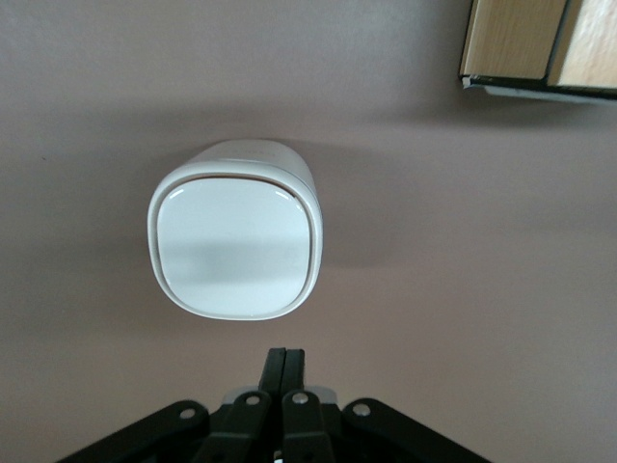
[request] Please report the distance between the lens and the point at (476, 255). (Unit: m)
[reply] about 0.441 m
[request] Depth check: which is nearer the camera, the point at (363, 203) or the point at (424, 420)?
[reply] the point at (363, 203)
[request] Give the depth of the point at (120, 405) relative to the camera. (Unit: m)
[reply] about 0.537 m
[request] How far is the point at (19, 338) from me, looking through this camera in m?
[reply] about 0.484 m
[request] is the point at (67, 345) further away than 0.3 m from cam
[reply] yep
